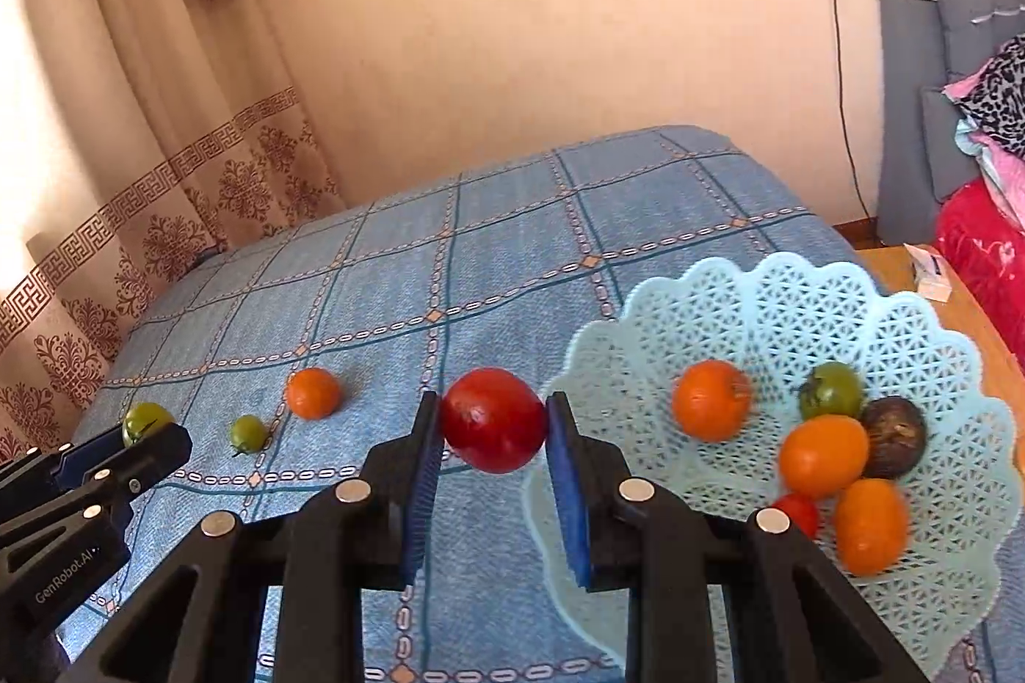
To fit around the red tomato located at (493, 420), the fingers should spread 2.9 cm.
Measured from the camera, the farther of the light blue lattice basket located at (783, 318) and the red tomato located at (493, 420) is the light blue lattice basket.
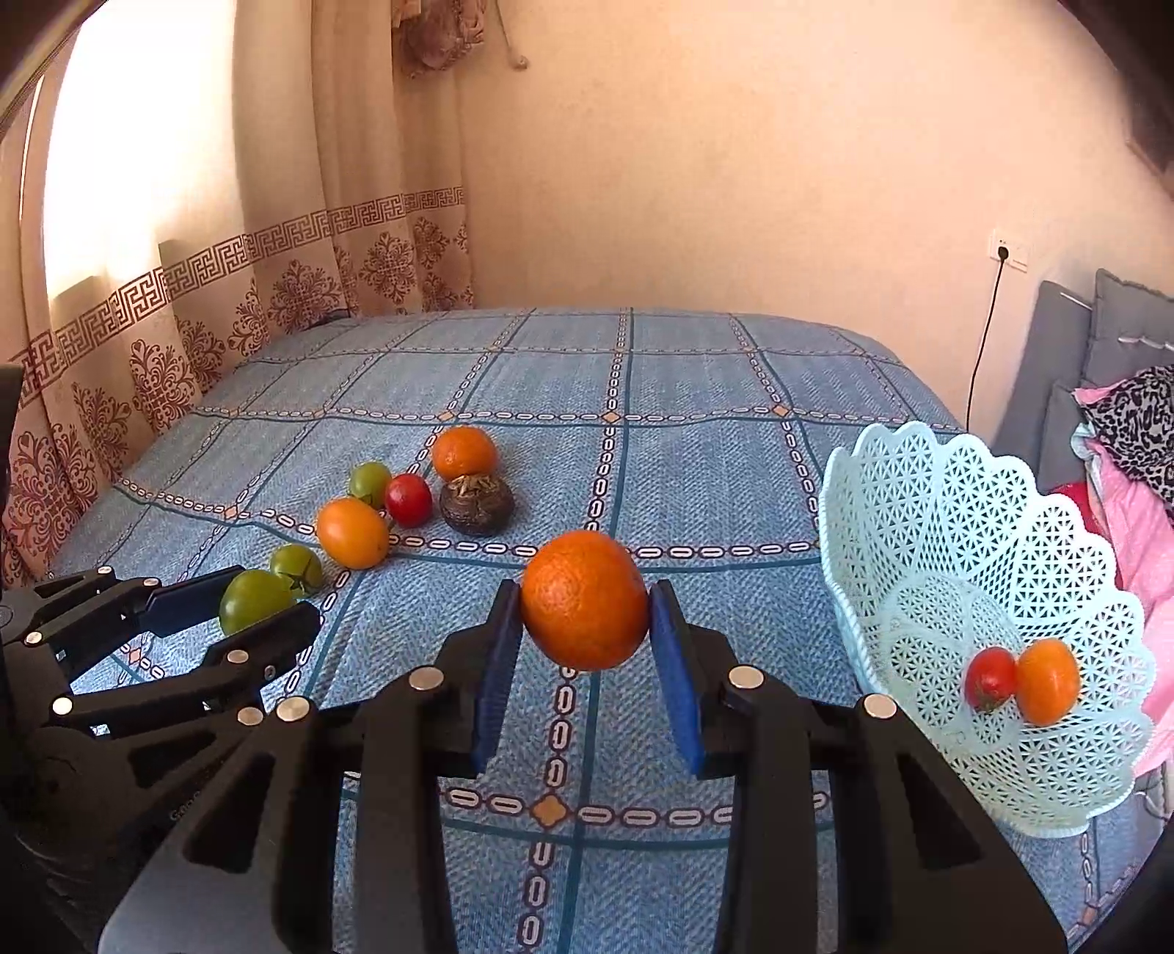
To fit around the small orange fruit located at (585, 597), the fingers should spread 3.2 cm.
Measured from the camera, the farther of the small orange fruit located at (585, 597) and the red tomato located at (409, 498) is the red tomato.
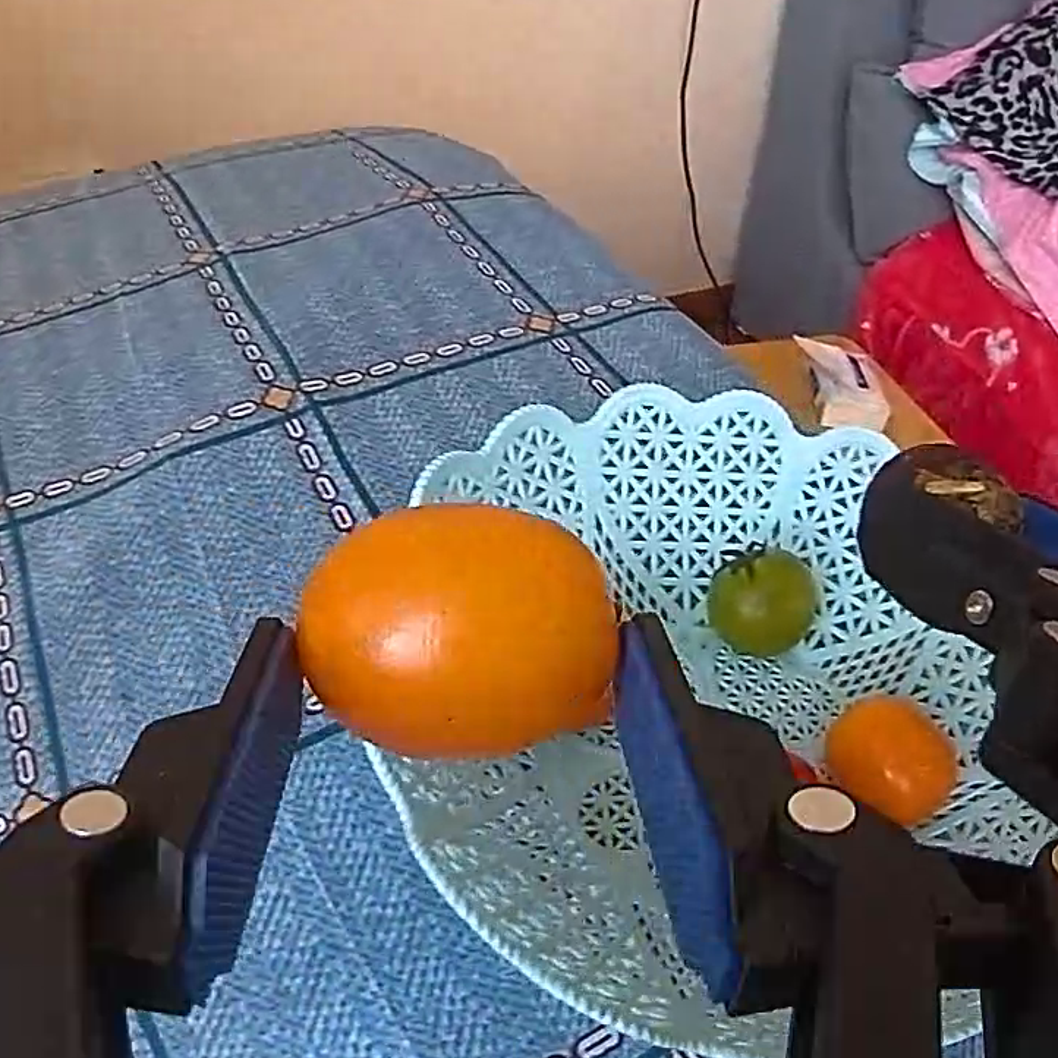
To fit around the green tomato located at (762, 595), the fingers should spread 3.3 cm.
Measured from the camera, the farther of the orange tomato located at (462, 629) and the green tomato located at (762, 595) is the green tomato.
